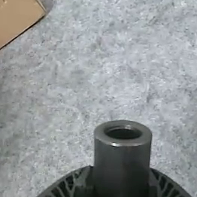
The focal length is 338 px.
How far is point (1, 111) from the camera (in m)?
0.283
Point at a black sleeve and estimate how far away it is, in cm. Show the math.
Location: (121, 165)
Edge pixels: (92, 177), (148, 179)
Span in the image = sqrt((148 - 92)**2 + (179 - 177)**2) = 56 px
Physical span ~ 2.0 cm
Depth = focal length * physical span / span in the image = 338 * 2.0 / 56 = 12.1 cm
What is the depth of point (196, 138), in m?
0.232
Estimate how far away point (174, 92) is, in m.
0.249
